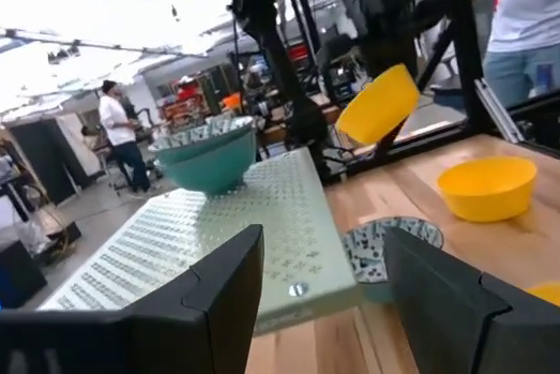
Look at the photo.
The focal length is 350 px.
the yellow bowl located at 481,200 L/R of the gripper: Right.
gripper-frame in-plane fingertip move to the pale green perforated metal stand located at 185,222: Left: 122 millimeters, down: 95 millimeters.
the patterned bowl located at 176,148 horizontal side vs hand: Left.
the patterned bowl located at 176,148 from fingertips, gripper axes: Left: 138 millimeters, down: 31 millimeters, forward: 251 millimeters.
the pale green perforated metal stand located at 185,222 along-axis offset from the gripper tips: 210 millimeters.
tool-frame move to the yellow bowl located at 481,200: Right: 213 millimeters, down: 109 millimeters, forward: 298 millimeters.
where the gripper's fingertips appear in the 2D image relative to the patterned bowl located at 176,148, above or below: Below.
